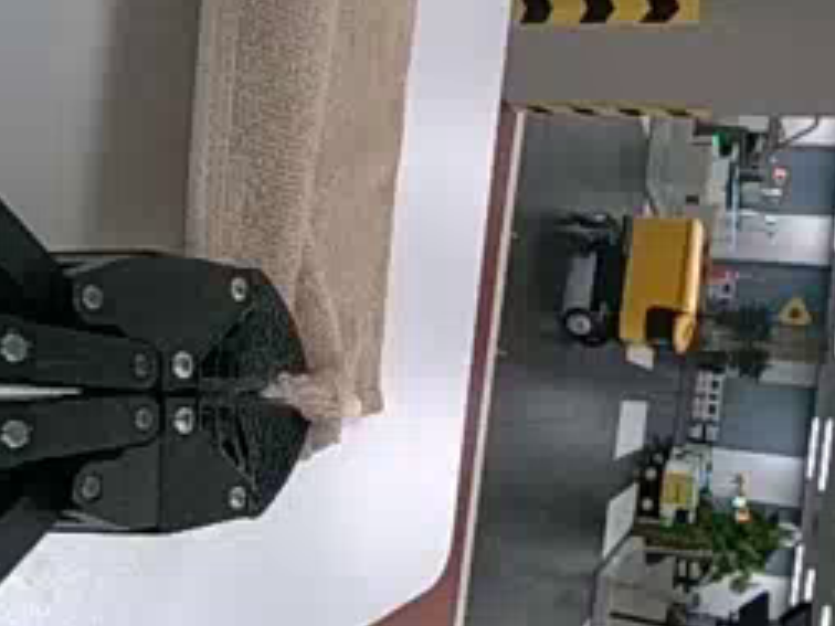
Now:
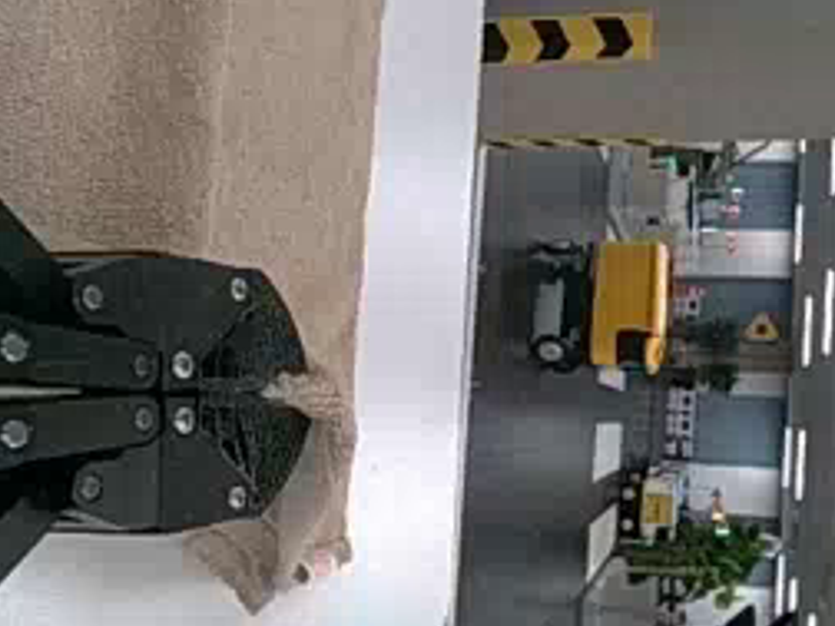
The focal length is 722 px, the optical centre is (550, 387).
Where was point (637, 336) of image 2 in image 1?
[668, 313]
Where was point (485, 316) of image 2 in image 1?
[515, 284]
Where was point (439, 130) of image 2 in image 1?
[464, 64]
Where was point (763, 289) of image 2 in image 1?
[801, 276]
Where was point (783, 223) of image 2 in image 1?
[825, 209]
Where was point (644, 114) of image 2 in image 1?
[687, 85]
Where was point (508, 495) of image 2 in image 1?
[529, 468]
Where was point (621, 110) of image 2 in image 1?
[662, 80]
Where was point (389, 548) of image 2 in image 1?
[390, 484]
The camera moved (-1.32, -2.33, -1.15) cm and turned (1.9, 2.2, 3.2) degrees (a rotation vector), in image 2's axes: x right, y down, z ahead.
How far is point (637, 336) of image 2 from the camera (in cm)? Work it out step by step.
In image 1: (668, 313)
Lens distortion: small
Without the rotation = (668, 313) rotated by (-1.9, -2.2, -3.2) degrees = (636, 332)
Disparity in y = 332 - 336 = -4 px, too small to triangulate
Depth by eye: about 404.3 cm
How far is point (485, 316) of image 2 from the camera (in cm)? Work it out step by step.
In image 1: (515, 284)
Lens distortion: small
Without the rotation = (515, 284) rotated by (-1.9, -2.2, -3.2) degrees = (482, 311)
Disparity in y = 311 - 316 = -5 px, too small to triangulate
Depth by eye: about 337.6 cm
